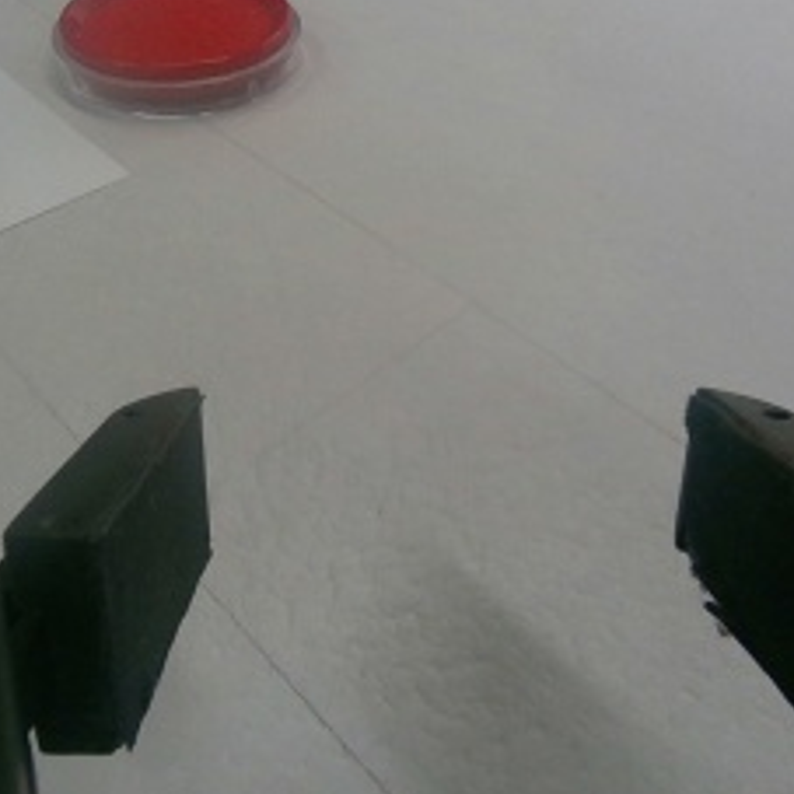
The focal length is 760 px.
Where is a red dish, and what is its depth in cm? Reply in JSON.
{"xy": [180, 36], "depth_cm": 24.4}
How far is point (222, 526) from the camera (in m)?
0.14
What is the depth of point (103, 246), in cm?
19.5
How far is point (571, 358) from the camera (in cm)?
17.5
